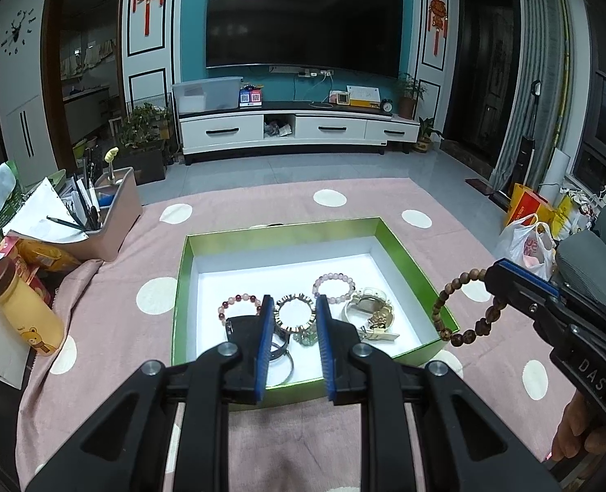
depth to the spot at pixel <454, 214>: 140 cm.
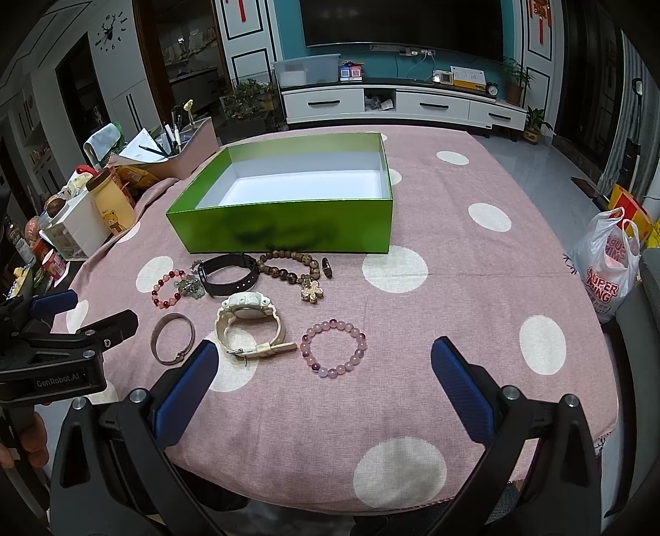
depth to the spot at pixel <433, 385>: 18 cm.
